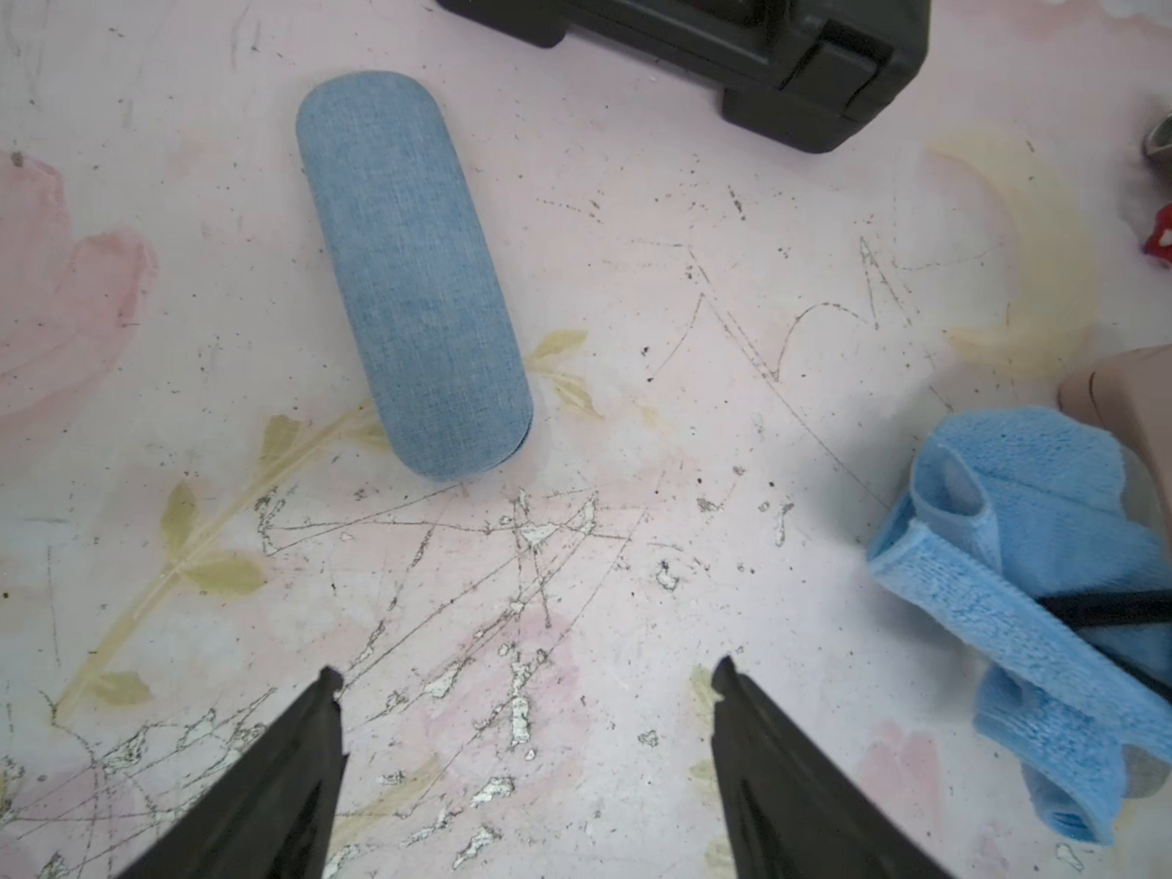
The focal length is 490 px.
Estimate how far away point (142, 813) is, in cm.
17.7
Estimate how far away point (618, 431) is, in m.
0.23
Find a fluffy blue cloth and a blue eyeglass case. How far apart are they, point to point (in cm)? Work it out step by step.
Fluffy blue cloth: at (1035, 544), depth ≈ 19.8 cm
Blue eyeglass case: at (415, 272), depth ≈ 18.6 cm
Difference in the image plane ≈ 26.6 cm
Depth difference = 19.8 - 18.6 = 1.2 cm
Distance = √(difference in the image plane² + depth difference²) = √(26.6² + 1.2²) = 26.6 cm
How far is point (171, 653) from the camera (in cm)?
18.6
